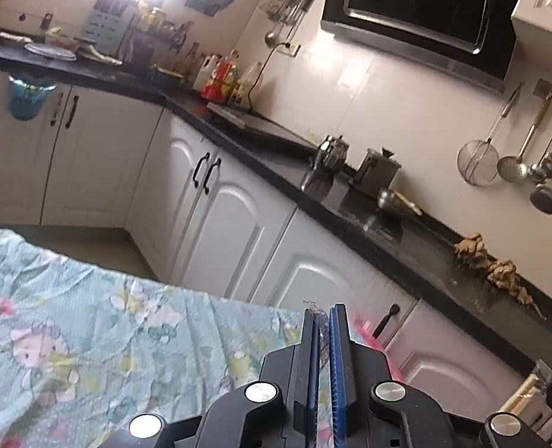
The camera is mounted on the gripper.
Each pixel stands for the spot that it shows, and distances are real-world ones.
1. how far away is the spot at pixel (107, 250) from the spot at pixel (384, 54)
A string stretched from the spot at pixel (384, 54) to the spot at pixel (107, 250) would measure 144.1cm.
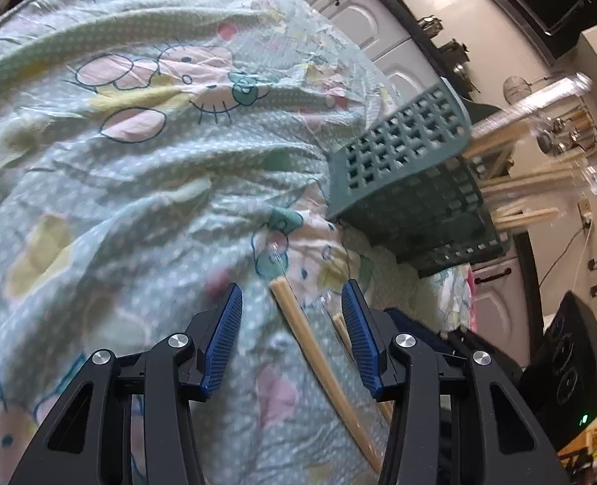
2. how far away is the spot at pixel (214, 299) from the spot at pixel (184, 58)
A string stretched from the spot at pixel (184, 58) to the spot at pixel (214, 299) would measure 15.8cm.
